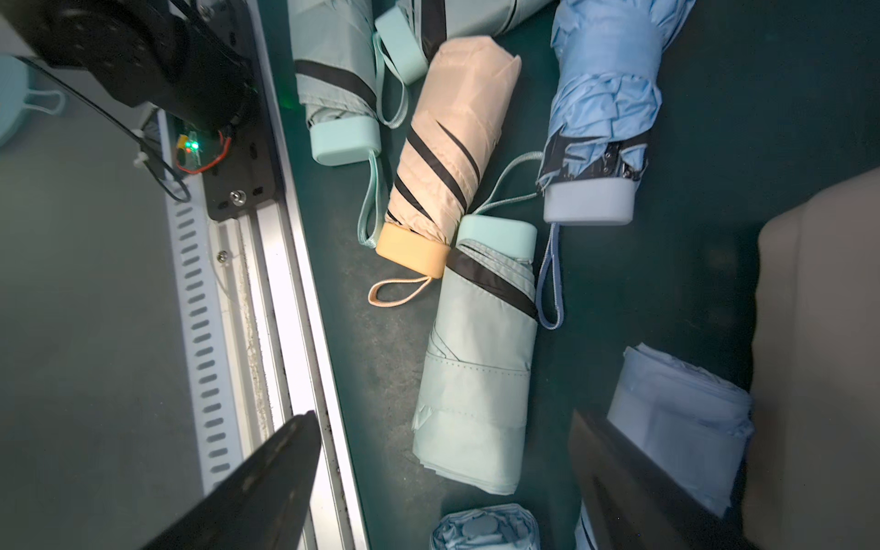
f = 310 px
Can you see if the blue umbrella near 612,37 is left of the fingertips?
No.

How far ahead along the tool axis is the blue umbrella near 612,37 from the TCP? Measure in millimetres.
Approximately 168 mm.

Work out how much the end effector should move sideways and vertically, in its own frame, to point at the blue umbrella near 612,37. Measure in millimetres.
Right: 101 mm, up: 119 mm.

